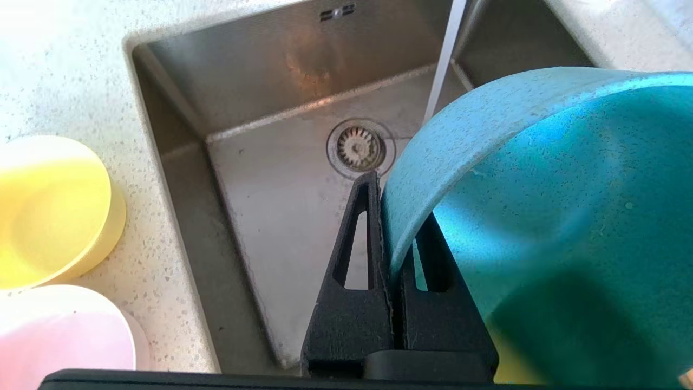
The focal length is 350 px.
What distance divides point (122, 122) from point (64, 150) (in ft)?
0.242

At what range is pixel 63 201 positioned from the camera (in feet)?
1.003

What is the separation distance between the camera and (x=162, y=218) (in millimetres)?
316

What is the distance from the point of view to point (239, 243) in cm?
53.1

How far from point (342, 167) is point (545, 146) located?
1.489 feet

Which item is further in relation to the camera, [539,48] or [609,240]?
[539,48]

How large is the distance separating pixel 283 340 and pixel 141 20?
435mm

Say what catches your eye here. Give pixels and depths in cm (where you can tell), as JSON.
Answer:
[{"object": "drain", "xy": [357, 146], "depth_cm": 61.8}, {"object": "yellow bowl", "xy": [49, 211], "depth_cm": 30.2}, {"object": "sink", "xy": [281, 190], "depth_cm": 57.6}, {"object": "thin stream", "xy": [444, 60]}, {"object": "pale pink bowl", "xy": [60, 336], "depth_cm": 25.8}, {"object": "teal-blue bowl", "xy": [541, 216], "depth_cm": 17.7}]

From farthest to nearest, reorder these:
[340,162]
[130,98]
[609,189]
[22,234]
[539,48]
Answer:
[340,162] → [539,48] → [130,98] → [22,234] → [609,189]

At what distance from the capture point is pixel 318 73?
566 millimetres

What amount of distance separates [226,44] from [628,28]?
0.511 m

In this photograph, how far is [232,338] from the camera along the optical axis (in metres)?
0.340

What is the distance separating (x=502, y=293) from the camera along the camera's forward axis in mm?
183

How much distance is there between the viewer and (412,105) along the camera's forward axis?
65.4cm

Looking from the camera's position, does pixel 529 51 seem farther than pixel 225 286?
Yes

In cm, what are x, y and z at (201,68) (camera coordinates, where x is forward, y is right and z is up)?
(45.8, -18.6, 16.8)

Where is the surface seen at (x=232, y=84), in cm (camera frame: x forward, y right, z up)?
(50.8, -16.1, 16.2)

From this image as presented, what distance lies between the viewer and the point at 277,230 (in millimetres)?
550
